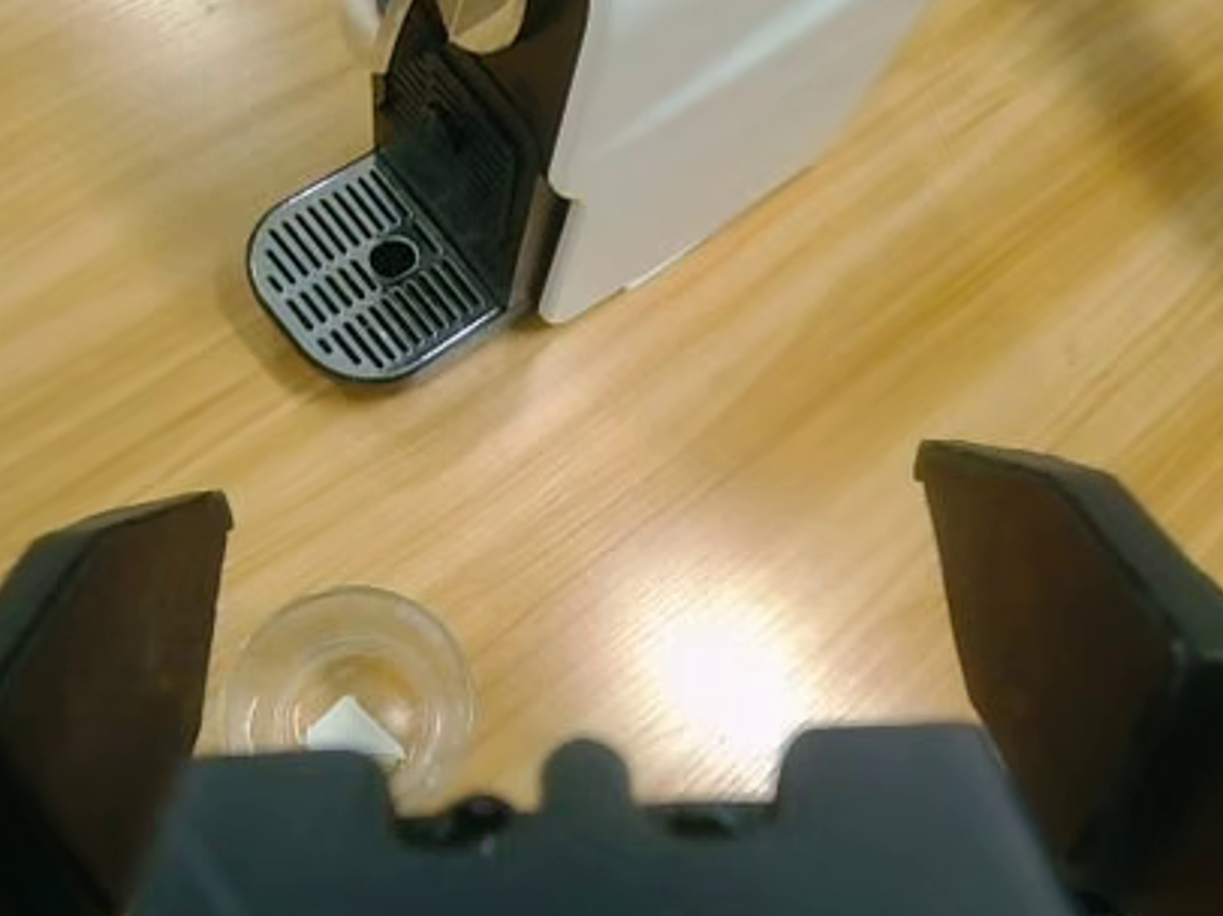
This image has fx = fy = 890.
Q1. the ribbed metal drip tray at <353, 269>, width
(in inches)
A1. 3 inches or so.

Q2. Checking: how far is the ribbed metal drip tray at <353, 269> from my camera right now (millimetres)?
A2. 348 millimetres from the camera.

